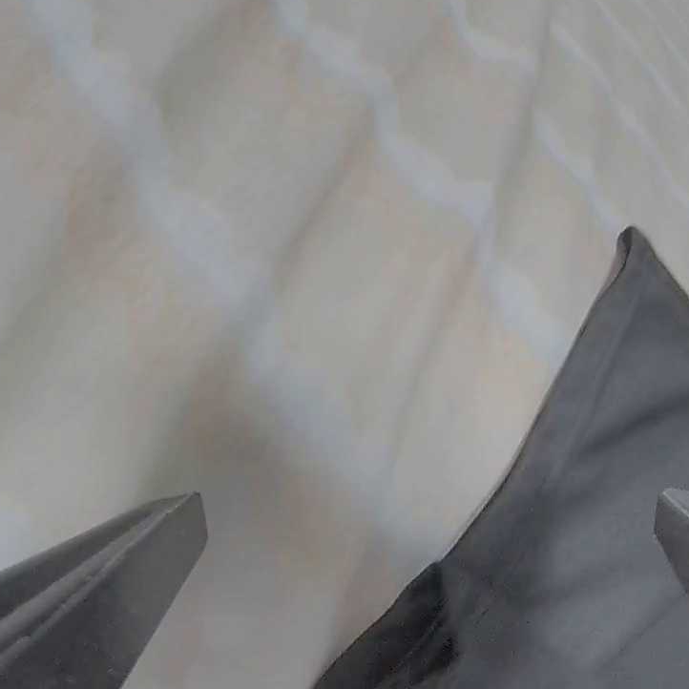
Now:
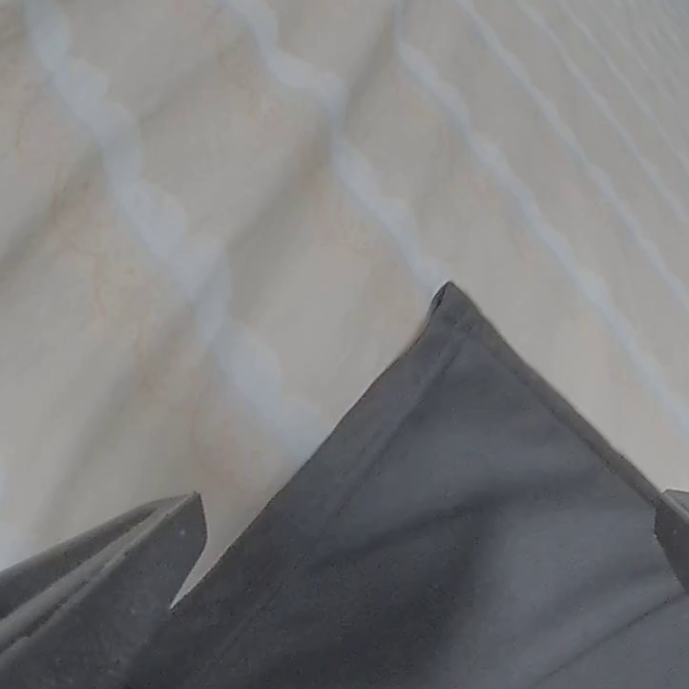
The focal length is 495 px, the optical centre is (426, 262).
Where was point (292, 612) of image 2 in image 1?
[575, 490]
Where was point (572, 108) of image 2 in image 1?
[675, 81]
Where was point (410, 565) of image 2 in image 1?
[641, 452]
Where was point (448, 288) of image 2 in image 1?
[631, 231]
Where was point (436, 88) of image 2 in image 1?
[584, 63]
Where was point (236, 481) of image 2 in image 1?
[521, 384]
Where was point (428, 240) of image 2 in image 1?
[606, 192]
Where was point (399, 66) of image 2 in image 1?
[555, 43]
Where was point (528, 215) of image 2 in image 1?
[664, 174]
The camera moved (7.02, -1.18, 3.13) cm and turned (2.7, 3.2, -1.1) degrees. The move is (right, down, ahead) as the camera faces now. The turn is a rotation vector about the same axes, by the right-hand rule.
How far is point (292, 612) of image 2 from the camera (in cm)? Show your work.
Same point in image 1: (575, 490)
Lens distortion: too large to triangulate
Depth ≈ 10.8 cm
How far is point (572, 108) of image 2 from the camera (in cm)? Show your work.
Same point in image 1: (675, 81)
Lens distortion: too large to triangulate
Depth ≈ 31.1 cm
